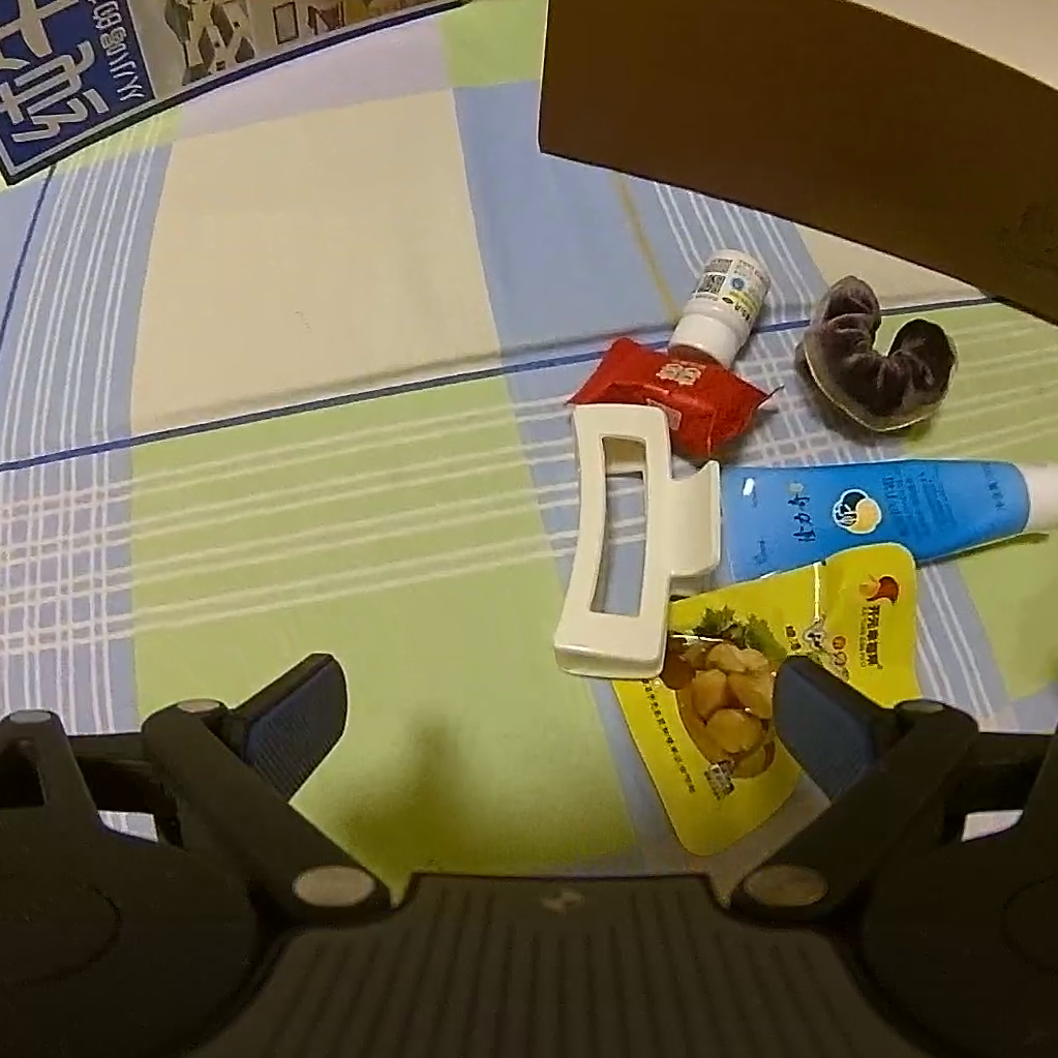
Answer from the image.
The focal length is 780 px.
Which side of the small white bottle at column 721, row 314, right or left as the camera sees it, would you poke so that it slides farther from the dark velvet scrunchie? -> right
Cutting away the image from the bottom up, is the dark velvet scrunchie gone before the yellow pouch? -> no
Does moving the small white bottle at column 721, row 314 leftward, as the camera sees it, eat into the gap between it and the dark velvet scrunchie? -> no
